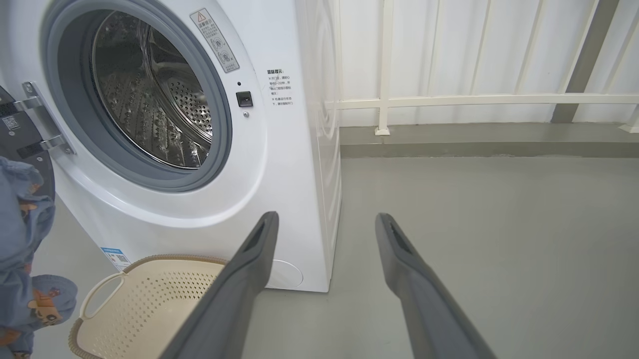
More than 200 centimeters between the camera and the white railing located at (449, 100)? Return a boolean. false
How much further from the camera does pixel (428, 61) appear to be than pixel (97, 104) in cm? 56.2 centimeters
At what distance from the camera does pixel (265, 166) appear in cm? 38.6 centimeters
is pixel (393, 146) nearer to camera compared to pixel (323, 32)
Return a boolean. false
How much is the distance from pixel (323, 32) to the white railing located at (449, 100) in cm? 82.9 centimeters
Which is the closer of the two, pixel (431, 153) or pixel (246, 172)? pixel (246, 172)
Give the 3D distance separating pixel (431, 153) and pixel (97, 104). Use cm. 111.5 centimeters
